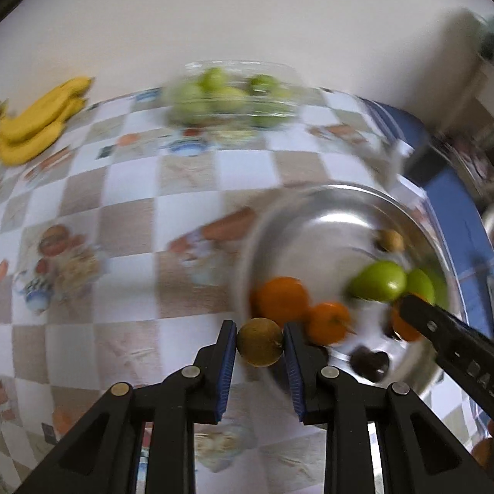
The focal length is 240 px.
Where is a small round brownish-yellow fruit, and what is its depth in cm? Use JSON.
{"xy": [260, 336], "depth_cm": 11.6}
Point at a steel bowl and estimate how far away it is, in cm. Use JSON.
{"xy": [315, 236], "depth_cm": 23.0}
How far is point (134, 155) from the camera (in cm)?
24.0
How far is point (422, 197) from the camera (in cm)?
24.9
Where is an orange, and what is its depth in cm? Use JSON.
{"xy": [328, 321], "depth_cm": 17.3}
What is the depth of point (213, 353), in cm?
9.4
